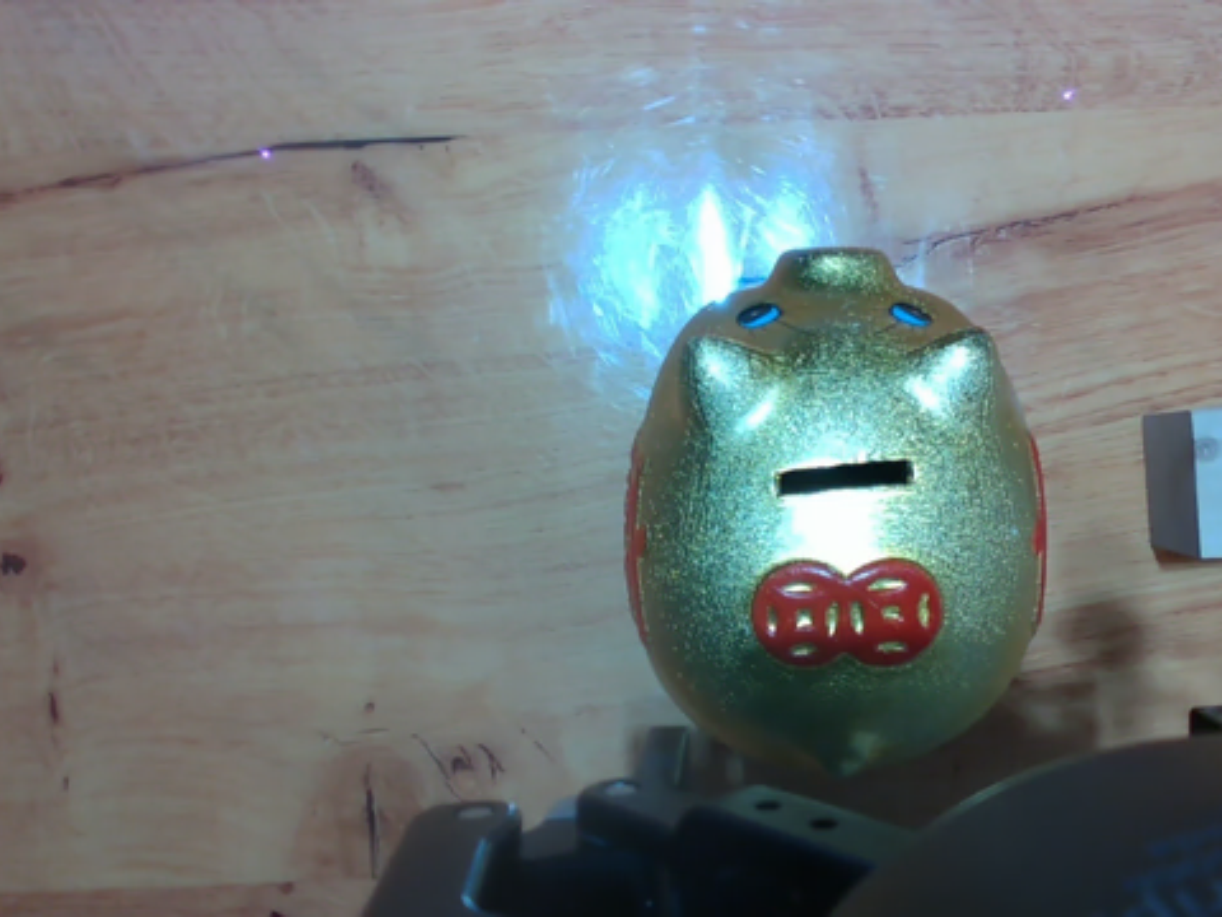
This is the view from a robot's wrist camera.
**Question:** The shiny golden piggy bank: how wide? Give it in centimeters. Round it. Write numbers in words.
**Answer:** twelve centimetres

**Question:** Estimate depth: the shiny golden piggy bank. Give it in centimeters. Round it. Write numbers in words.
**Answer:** thirty-one centimetres

